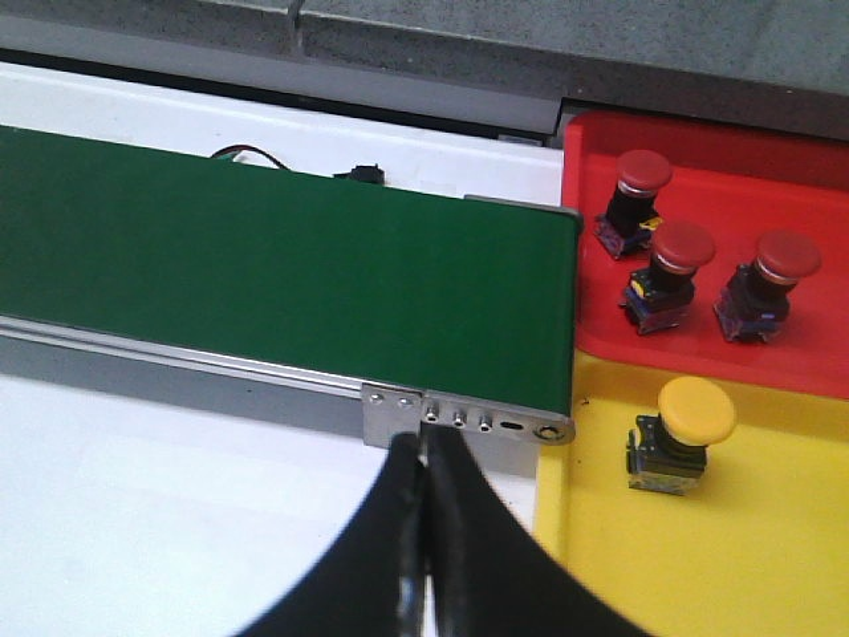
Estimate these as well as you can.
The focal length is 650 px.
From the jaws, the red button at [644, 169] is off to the right as seen in the photo.
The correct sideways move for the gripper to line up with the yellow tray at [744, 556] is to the right.
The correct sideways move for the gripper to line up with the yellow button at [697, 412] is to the right.
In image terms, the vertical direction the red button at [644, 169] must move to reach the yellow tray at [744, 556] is down.
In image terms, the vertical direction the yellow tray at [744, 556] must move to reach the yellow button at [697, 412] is up.
